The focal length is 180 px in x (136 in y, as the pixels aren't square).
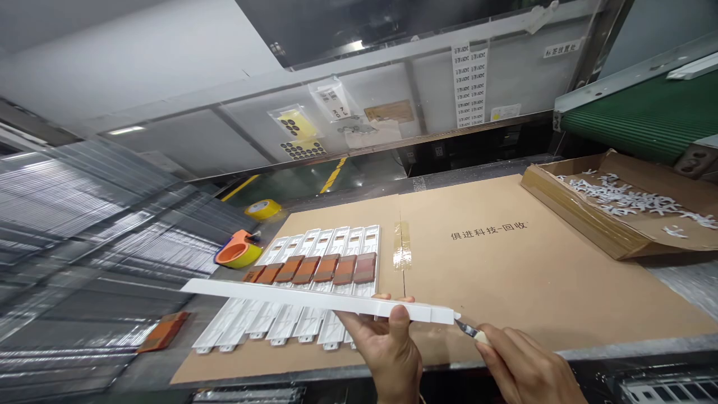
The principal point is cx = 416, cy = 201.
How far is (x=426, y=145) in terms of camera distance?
3.069ft

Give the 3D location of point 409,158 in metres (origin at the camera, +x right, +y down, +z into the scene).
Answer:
(-0.041, -0.317, 0.981)

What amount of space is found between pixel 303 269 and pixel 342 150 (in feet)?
1.68

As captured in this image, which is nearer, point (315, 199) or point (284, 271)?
point (284, 271)

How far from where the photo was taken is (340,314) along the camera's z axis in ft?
0.68

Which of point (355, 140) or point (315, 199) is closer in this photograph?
point (355, 140)

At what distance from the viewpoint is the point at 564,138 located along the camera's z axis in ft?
2.04

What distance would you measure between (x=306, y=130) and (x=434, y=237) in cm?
57.8

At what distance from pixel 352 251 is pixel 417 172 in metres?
0.73

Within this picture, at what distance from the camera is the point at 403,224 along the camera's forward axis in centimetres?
53.1

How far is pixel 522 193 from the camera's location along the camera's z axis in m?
0.54

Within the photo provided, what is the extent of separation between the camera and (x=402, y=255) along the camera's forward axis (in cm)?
44.2

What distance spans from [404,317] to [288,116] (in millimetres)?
683

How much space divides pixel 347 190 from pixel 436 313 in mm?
728

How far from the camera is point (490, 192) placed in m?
0.57

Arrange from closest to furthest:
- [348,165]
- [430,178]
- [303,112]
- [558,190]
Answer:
1. [558,190]
2. [303,112]
3. [430,178]
4. [348,165]

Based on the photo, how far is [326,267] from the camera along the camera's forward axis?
44.1cm

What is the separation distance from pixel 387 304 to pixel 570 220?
18.30 inches

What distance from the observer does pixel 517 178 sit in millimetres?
608

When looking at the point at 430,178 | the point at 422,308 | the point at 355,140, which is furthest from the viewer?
the point at 430,178

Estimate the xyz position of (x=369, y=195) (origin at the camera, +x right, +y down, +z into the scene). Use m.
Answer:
(-0.190, -0.032, 0.717)

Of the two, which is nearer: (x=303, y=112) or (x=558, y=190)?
(x=558, y=190)

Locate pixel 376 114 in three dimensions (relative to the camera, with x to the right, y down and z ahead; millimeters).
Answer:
(-131, -371, 568)
